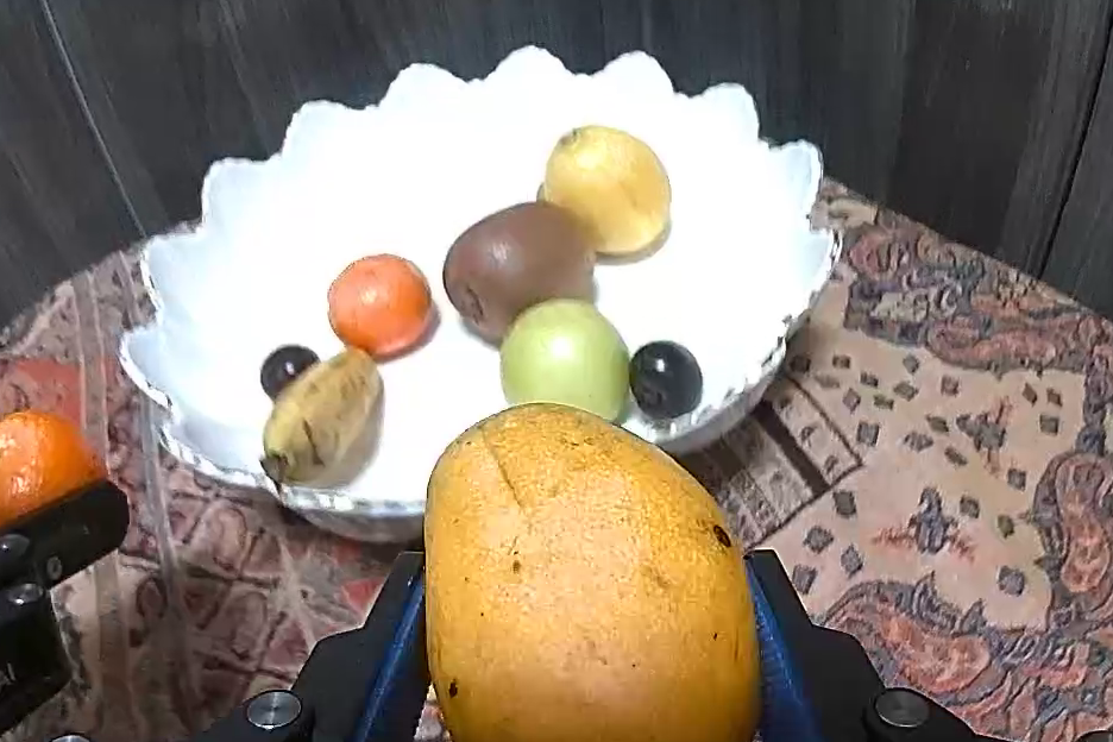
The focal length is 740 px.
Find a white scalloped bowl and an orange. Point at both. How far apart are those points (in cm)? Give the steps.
White scalloped bowl: at (392, 176), depth: about 36.7 cm
Orange: at (379, 300), depth: about 29.2 cm
Gap in the image plane: about 7.5 cm
Depth gap = 36.7 - 29.2 = 7.5 cm
Distance = sqrt(gap in the image plane^2 + depth gap^2) = sqrt(7.5^2 + 7.5^2) = 10.6 cm
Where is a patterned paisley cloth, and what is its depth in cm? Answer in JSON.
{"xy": [980, 482], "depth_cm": 23.8}
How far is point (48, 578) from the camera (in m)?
0.123
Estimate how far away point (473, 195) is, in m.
0.371
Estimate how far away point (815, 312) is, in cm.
30.5
